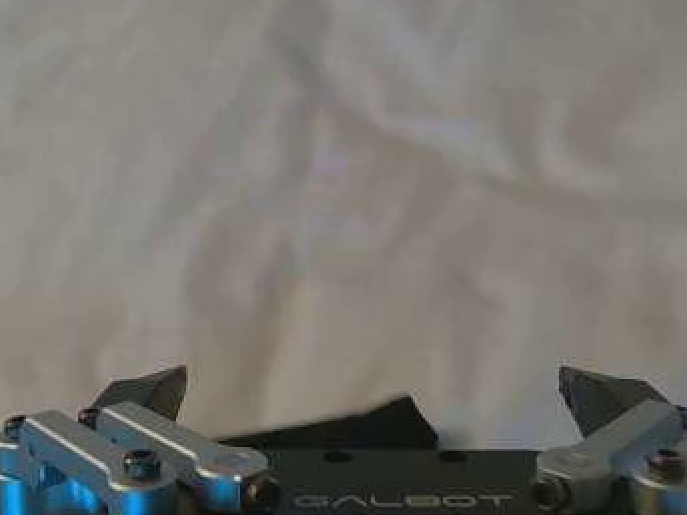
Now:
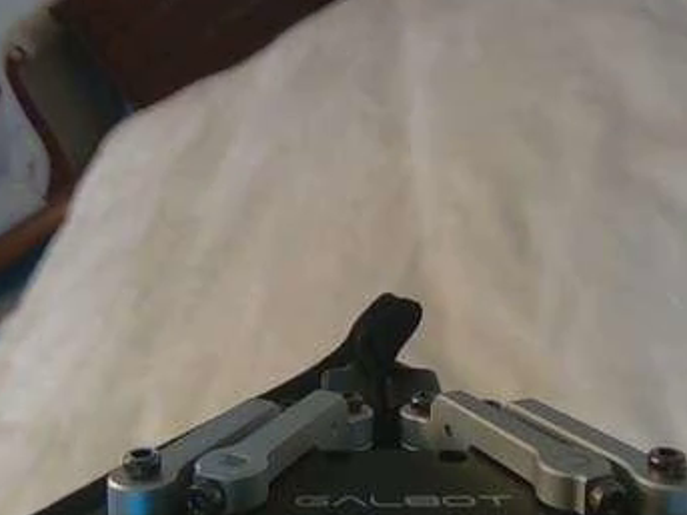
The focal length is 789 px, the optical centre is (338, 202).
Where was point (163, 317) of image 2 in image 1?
[42, 6]
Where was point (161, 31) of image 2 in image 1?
out of view
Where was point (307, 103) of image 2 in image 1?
out of view
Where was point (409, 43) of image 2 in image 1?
out of view
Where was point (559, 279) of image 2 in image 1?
out of view
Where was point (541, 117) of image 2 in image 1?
out of view
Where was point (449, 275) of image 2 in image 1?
out of view
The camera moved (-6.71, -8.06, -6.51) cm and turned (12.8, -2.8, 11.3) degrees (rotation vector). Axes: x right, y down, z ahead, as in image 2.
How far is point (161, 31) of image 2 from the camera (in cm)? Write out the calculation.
Same point in image 1: out of view, so can't triangulate
Estimated depth: about 299.6 cm
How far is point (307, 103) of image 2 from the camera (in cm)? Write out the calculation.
Same point in image 1: out of view, so can't triangulate
Estimated depth: about 106.1 cm
